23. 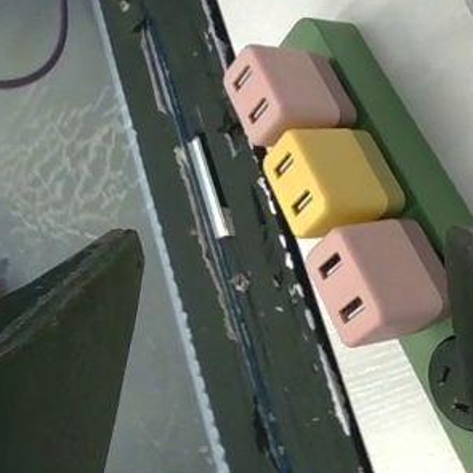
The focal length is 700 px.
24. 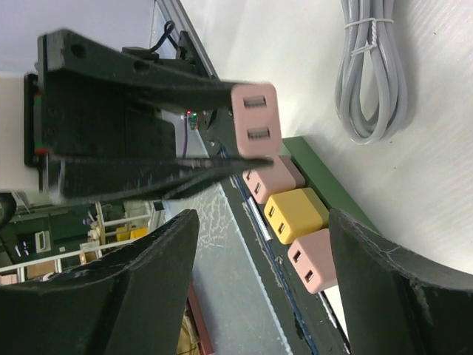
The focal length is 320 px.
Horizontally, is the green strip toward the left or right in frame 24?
right

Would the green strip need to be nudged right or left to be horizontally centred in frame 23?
left

